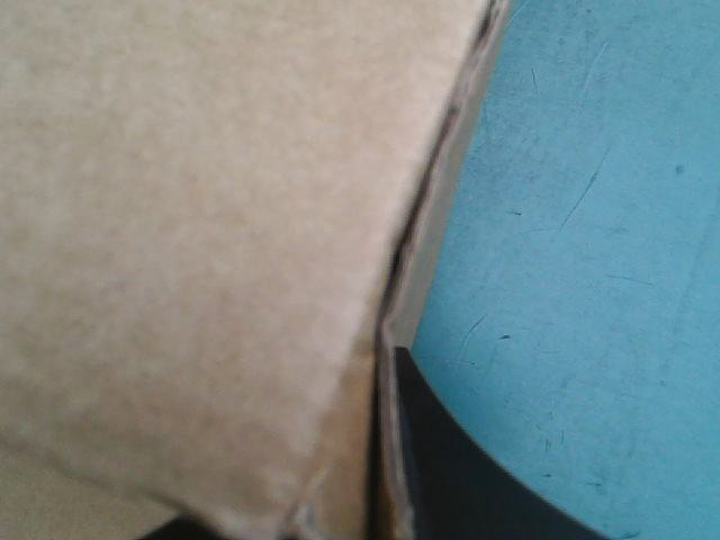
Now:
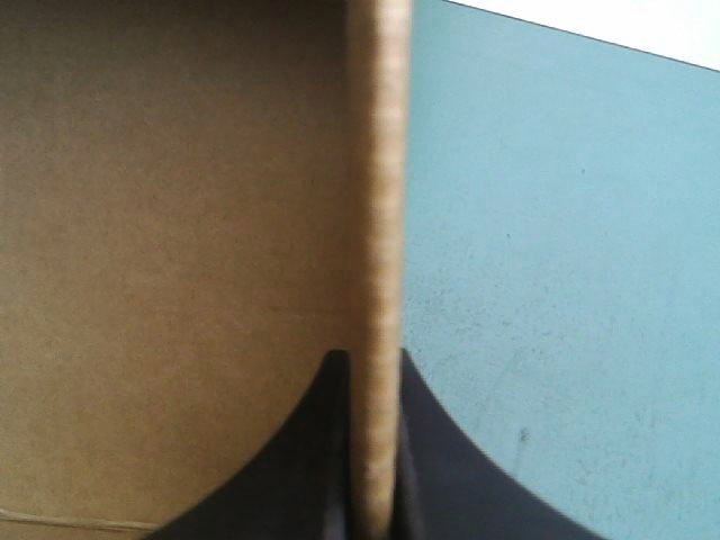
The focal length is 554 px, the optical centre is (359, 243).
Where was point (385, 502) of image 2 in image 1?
moved
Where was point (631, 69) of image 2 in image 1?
out of view
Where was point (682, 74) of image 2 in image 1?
out of view
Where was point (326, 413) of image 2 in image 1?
on the gripper
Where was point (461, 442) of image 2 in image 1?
on the gripper
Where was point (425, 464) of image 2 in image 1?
on the gripper
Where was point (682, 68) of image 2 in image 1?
out of view
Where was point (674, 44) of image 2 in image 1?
out of view
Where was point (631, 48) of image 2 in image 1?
out of view
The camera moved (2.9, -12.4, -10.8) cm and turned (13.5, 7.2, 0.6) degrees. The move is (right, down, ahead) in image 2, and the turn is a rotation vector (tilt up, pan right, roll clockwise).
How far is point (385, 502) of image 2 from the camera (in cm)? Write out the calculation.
In image 1: it moved, so can't triangulate
Depth by eye ≈ 8.2 cm
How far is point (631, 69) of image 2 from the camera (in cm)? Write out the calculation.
In image 1: out of view, so can't triangulate
Depth by eye ≈ 50.5 cm
